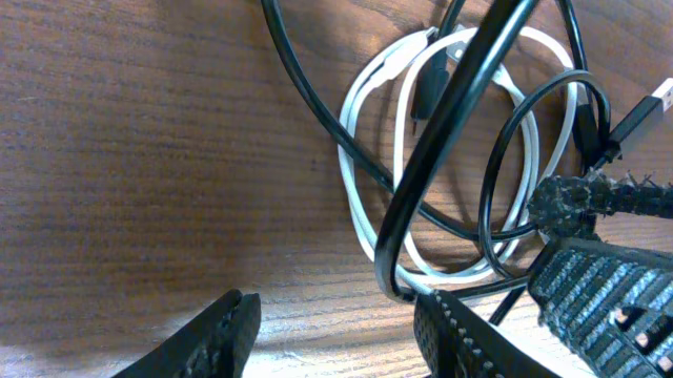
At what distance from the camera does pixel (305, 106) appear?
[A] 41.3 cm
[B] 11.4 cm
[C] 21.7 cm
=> B
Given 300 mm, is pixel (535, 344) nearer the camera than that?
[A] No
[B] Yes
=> B
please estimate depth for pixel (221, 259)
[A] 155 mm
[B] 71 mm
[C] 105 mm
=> C
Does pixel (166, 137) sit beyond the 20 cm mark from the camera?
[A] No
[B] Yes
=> A
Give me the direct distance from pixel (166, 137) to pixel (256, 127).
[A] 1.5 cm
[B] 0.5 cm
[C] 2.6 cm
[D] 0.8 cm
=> C
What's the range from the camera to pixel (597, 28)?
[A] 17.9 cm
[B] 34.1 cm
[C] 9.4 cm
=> A
